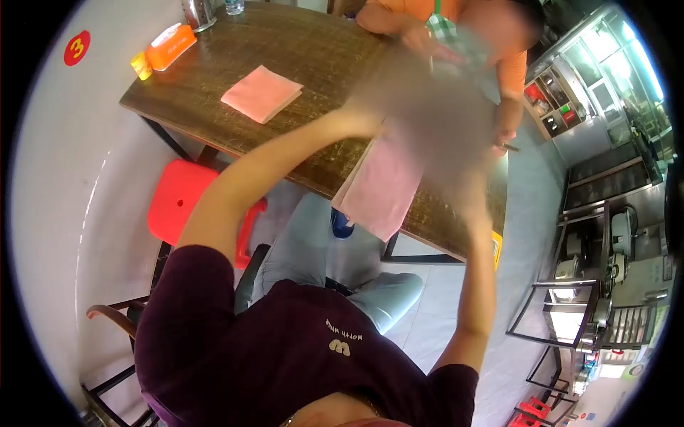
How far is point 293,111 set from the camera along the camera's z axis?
1.368ft

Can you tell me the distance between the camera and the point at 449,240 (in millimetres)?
428

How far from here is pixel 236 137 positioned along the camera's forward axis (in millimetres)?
375

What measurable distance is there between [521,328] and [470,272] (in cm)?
171.8

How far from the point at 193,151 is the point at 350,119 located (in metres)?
0.886

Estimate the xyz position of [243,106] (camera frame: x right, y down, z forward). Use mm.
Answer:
(-215, -216, 376)

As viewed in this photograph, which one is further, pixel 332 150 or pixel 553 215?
pixel 553 215

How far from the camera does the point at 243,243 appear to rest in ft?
3.298

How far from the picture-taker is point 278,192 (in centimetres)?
111.8

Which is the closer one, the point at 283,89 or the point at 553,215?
the point at 283,89

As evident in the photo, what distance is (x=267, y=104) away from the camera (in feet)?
1.250

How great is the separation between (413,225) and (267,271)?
39.3cm

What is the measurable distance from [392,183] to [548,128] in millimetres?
3168

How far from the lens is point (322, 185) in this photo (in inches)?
15.55

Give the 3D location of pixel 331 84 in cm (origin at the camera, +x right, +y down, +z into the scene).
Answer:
(-3.7, -29.4, 44.6)

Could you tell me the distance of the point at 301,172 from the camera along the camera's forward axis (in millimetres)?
393

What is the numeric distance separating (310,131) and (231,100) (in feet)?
0.814

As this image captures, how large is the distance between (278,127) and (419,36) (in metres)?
0.376

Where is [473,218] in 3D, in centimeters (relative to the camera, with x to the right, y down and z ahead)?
(18.8, 1.0, 28.9)

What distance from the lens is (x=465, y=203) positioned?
29.3 cm
